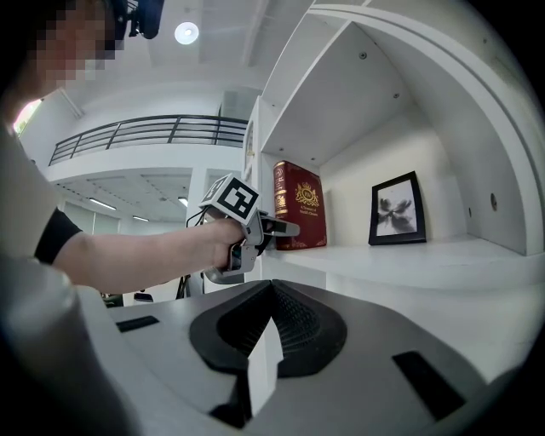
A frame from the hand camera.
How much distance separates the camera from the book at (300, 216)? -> 322 millimeters
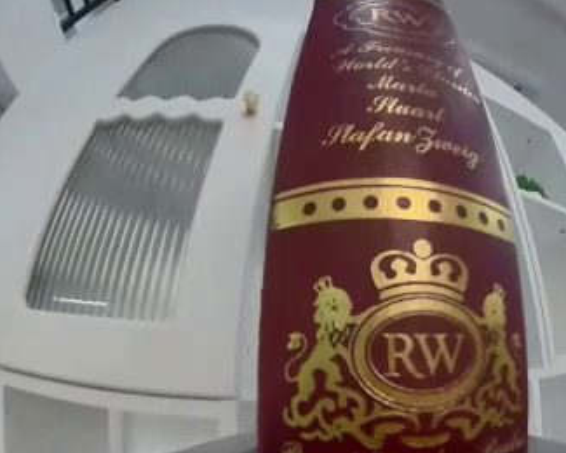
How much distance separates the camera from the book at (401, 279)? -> 47 millimeters
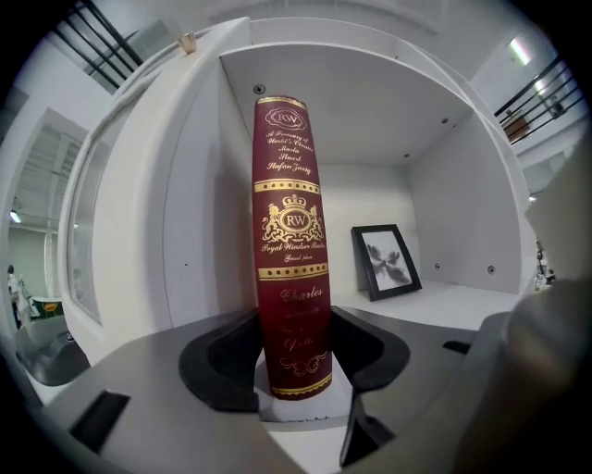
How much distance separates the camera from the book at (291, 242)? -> 74 millimeters
